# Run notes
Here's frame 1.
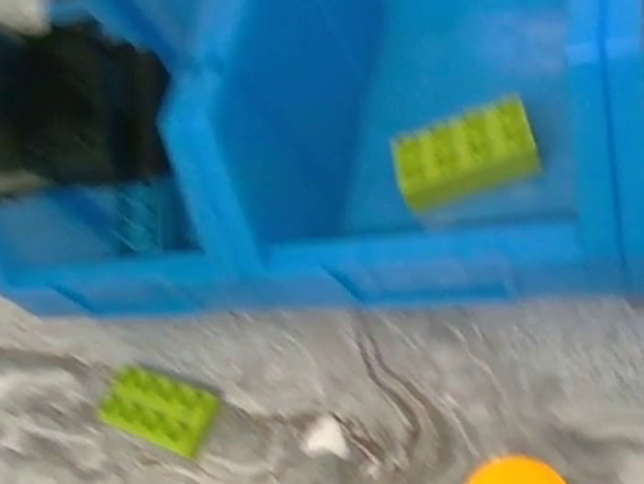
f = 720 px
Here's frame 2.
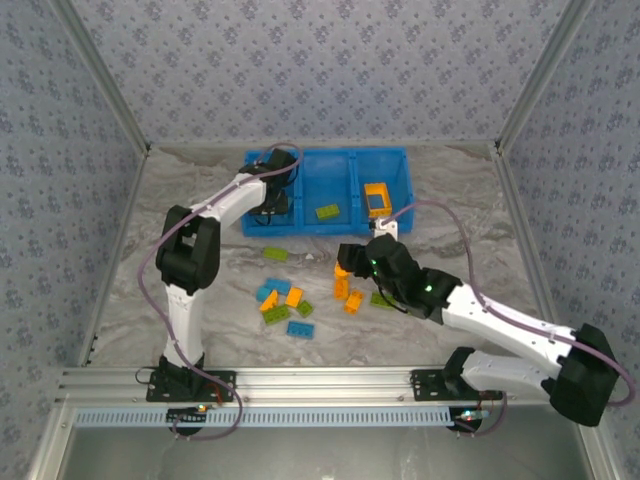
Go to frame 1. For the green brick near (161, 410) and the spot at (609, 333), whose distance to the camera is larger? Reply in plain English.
The green brick near (161, 410) is more distant.

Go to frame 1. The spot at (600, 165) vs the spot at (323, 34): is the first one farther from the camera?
No.

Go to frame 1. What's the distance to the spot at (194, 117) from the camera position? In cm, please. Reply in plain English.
The spot at (194, 117) sits about 28.0 centimetres away.

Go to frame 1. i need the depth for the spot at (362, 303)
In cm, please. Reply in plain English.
Around 30.6 centimetres.

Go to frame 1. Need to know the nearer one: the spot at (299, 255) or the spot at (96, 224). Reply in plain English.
Should be the spot at (299, 255).

